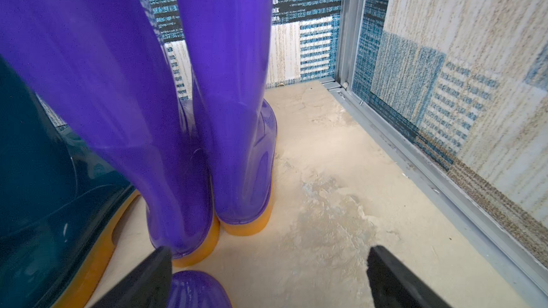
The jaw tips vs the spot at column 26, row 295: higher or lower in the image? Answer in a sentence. The jaw tips are higher in the image.
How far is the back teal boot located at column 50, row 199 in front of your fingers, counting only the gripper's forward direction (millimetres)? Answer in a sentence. The axial distance from the jaws to the back teal boot located at column 50, row 199 is 71mm.
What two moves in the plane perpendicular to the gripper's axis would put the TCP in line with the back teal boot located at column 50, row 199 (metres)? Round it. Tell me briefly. Move 0.18m left and 0.03m down.
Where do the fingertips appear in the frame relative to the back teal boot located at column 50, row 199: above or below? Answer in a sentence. In the frame, the fingertips are below the back teal boot located at column 50, row 199.
